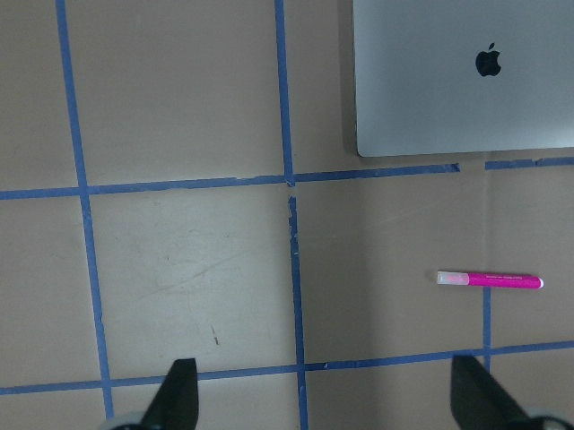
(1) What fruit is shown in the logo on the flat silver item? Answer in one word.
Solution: Apple
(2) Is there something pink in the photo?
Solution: Yes, there is a pink pen-like object on the right side.
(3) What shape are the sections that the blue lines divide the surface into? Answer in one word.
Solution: Rectangles
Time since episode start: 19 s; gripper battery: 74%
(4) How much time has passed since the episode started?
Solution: 19 seconds
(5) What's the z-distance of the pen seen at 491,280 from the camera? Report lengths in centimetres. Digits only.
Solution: 51.7
